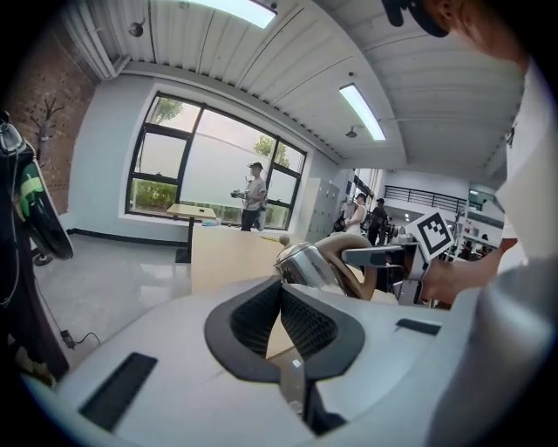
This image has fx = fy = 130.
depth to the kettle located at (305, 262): 20 cm
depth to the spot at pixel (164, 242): 175 cm
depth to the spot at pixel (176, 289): 112 cm
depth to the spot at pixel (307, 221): 299 cm
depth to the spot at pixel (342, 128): 221 cm
